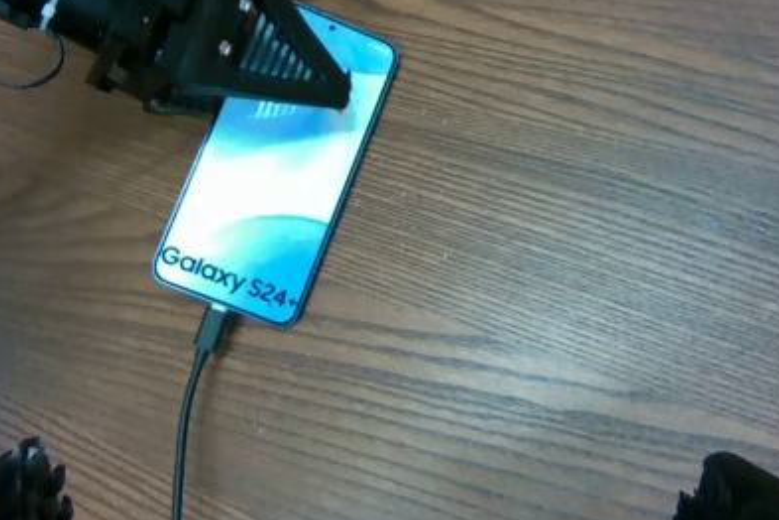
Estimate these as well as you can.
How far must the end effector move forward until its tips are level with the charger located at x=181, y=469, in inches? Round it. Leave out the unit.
7
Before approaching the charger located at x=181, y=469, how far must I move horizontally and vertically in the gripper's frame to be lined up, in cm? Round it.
11 left and 17 down
